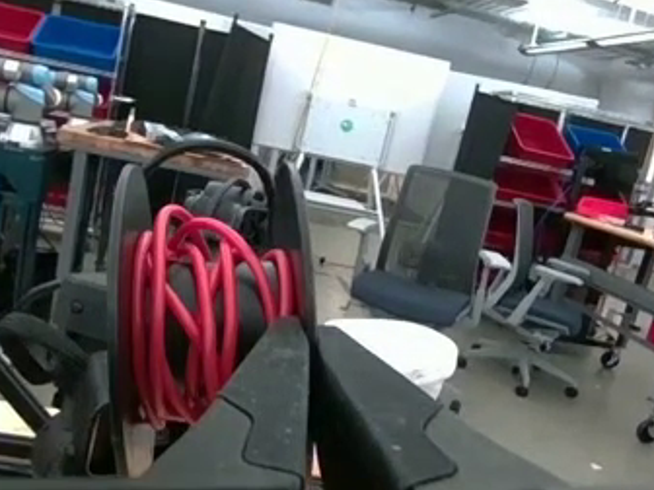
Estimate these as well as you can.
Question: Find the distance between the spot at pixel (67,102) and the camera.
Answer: 2.84m

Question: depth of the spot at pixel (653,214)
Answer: 3.92m

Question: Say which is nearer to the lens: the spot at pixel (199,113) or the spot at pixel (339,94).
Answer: the spot at pixel (199,113)

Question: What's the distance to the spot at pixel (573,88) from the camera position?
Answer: 5.70m

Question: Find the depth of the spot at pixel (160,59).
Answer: 3.83m

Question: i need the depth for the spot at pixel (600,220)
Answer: 4.00m

